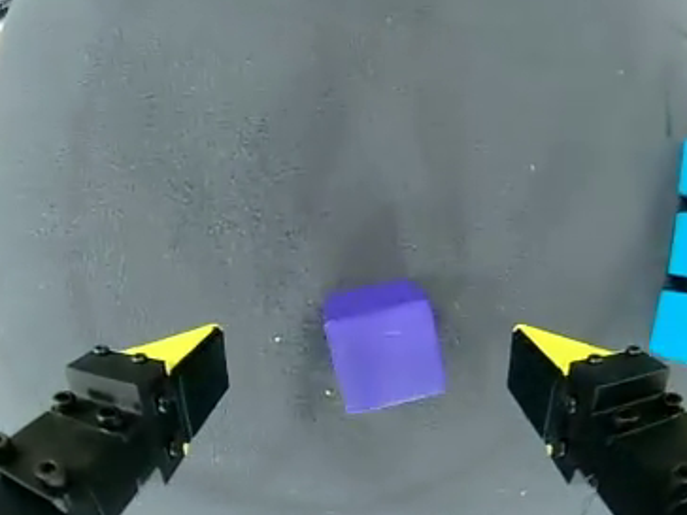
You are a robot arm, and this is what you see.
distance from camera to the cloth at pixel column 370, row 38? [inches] About 4.8 in
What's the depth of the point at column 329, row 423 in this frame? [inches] About 5.4 in
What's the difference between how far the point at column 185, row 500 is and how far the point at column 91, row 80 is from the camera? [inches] About 0.8 in
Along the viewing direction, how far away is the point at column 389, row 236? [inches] About 5.1 in
